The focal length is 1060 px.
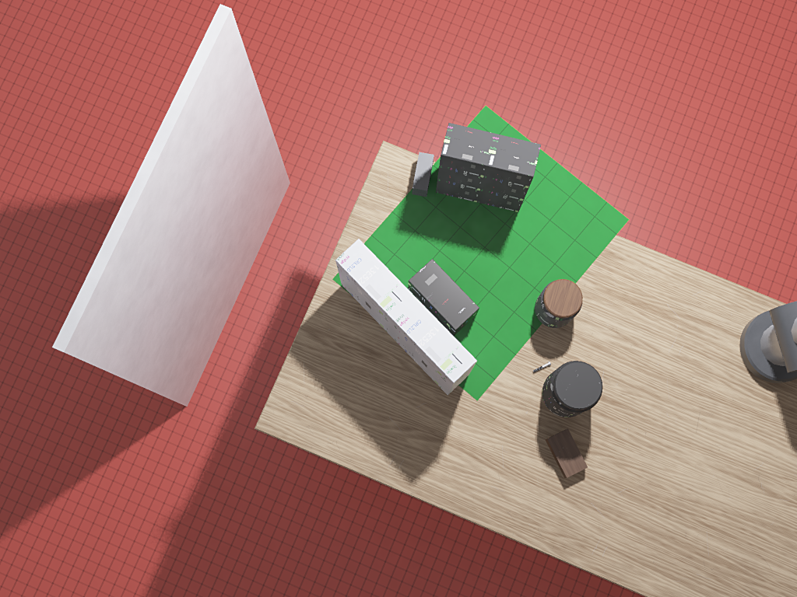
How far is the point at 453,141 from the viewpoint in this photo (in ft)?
5.88

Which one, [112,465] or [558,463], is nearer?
[558,463]

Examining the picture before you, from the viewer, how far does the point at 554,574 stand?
2.51 metres

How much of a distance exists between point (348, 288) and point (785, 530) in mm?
894

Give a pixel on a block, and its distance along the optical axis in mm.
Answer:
(423, 174), 1973 mm

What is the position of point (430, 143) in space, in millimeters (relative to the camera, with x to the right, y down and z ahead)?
(83, -397, 2713)

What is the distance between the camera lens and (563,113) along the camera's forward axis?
272.8 cm

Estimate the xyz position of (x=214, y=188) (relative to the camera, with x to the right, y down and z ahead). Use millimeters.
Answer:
(-357, -214, 2059)

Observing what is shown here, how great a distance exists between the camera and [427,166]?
1975 mm

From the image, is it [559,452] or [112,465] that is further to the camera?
[112,465]

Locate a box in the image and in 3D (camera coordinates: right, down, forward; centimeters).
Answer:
(404, 317), at (1.0, 3.1, 175.2)

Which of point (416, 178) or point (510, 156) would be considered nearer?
point (510, 156)

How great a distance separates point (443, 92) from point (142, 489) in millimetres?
1245

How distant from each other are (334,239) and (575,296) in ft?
3.10

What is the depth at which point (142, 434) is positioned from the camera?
257.4 cm

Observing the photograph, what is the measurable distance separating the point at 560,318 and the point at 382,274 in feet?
1.10

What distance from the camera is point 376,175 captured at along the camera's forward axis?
201.5 centimetres

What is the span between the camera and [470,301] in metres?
1.89

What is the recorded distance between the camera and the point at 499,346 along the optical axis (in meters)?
1.95
